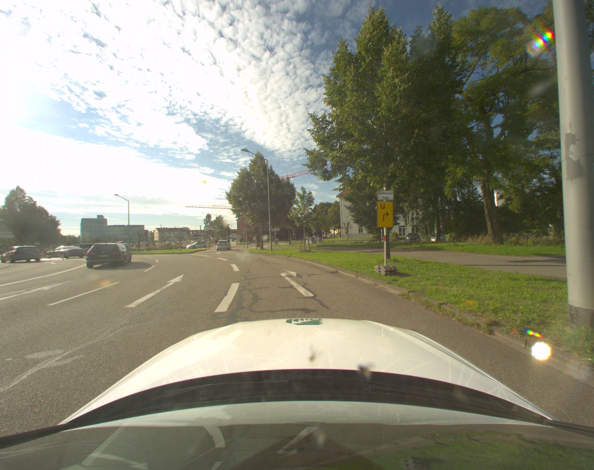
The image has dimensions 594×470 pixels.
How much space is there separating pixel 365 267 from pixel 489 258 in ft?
21.5

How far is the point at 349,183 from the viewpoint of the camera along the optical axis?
11.6 metres

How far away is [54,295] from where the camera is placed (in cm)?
649

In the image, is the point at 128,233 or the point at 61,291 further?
the point at 128,233

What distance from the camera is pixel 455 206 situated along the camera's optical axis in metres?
22.3

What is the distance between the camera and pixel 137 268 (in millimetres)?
12455

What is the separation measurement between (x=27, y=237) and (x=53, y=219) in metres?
5.52

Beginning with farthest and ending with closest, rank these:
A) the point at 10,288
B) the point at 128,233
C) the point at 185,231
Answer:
the point at 128,233, the point at 185,231, the point at 10,288

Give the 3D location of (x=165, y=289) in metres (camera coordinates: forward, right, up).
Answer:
(6.75, -4.12, -1.68)

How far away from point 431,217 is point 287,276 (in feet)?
69.8

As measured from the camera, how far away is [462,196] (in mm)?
23553

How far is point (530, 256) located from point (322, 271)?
9835mm

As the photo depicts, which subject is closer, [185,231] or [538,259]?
[538,259]

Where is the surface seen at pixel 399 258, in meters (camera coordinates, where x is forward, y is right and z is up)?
(11.57, 5.13, -1.26)

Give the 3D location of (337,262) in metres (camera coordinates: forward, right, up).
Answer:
(10.84, 1.76, -1.39)

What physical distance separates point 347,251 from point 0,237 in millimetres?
59747

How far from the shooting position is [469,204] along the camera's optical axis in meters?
23.1

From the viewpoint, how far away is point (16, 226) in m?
44.9

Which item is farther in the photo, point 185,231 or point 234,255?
point 185,231

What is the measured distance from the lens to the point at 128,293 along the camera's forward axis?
6.48 metres

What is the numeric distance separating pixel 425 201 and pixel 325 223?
175ft

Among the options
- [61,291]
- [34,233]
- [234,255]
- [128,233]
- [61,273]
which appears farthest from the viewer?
[34,233]

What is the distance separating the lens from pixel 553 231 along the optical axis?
17.3m
